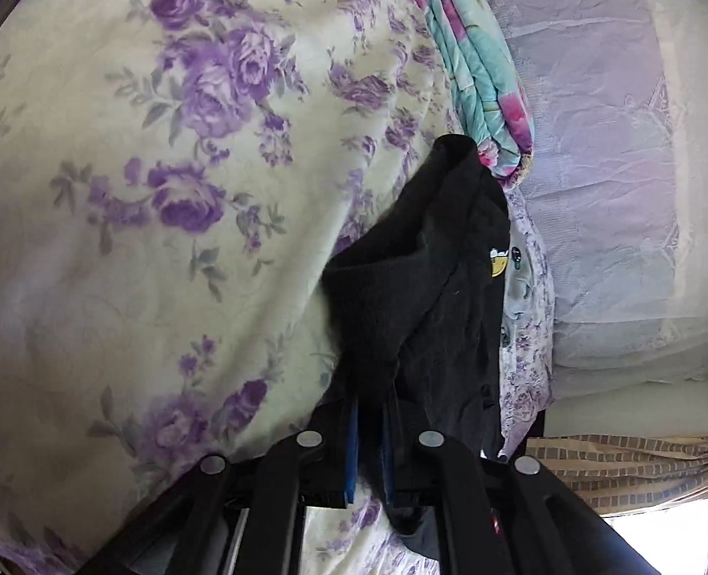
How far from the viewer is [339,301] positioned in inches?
4.22

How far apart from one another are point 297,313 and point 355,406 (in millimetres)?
36

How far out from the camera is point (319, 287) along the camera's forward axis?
10.4 centimetres

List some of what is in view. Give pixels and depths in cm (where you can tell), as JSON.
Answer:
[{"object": "floral bedsheet", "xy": [121, 275], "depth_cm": 4.9}, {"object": "black pants", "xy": [436, 285]}]

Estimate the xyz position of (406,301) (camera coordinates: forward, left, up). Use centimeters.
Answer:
(12.3, -2.1, -0.6)

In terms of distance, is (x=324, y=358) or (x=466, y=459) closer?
(x=466, y=459)

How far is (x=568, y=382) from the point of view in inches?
41.38

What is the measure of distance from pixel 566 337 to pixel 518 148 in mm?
847

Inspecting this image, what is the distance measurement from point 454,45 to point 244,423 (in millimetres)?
515

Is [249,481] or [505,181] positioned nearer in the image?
[249,481]

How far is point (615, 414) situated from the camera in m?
0.890

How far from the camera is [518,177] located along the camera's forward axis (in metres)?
0.420

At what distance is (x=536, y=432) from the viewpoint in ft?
3.328

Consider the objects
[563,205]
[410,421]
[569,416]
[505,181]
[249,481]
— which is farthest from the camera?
[569,416]

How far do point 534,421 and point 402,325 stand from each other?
4.178 feet

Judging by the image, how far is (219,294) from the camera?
71mm

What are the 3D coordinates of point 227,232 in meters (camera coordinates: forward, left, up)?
(0.074, 0.033, 0.015)

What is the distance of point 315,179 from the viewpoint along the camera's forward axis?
0.103m
